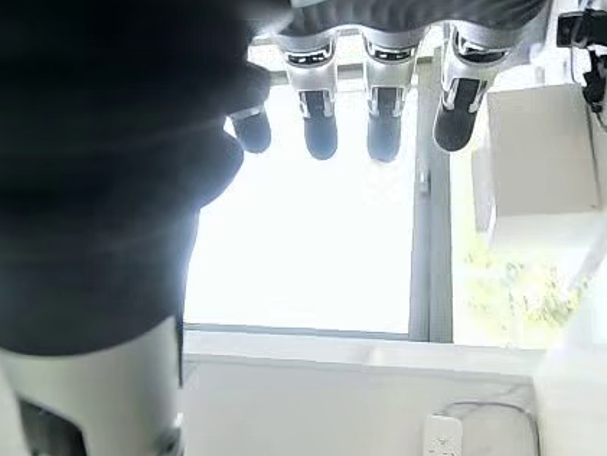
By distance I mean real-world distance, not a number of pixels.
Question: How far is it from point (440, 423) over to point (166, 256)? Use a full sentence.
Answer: The estimated distance from point (166, 256) to point (440, 423) is 35.5 in.

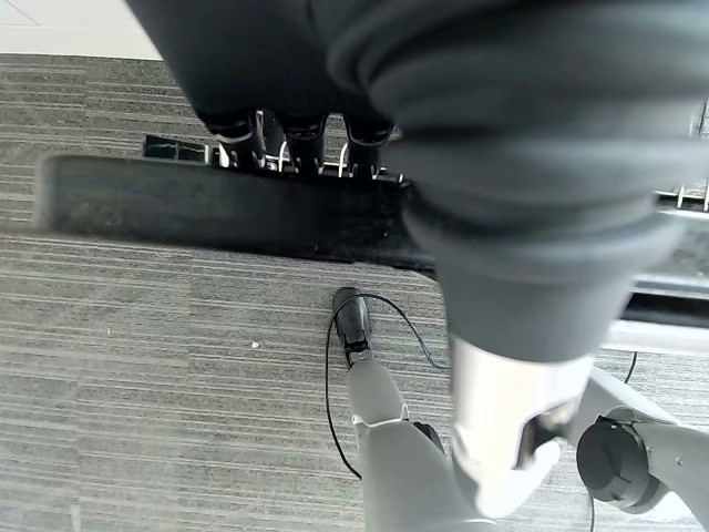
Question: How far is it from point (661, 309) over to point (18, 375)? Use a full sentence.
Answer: The estimated distance from point (18, 375) to point (661, 309) is 38.7 in.

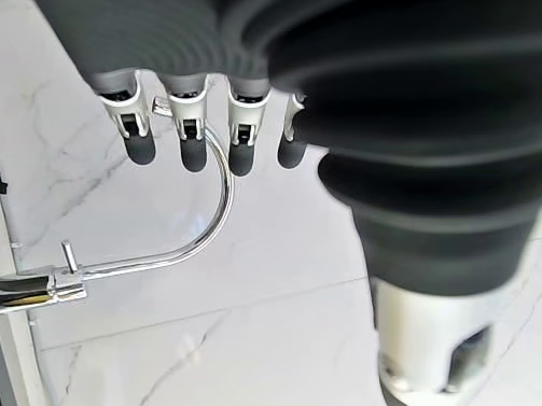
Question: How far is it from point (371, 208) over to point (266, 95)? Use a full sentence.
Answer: The estimated distance from point (266, 95) to point (371, 208) is 3.1 in.

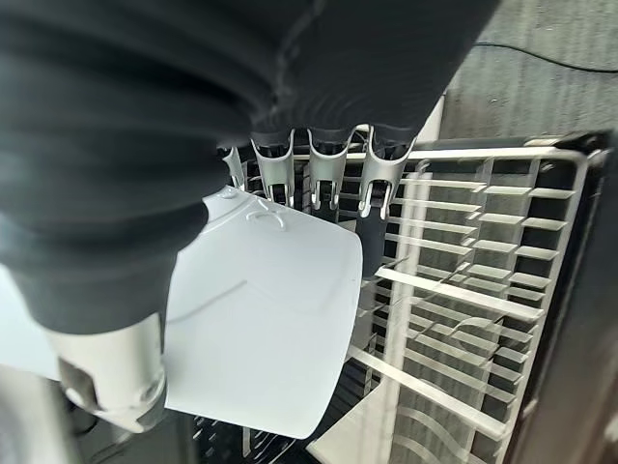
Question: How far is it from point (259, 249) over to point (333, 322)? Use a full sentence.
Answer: The estimated distance from point (333, 322) to point (259, 249) is 1.4 in.

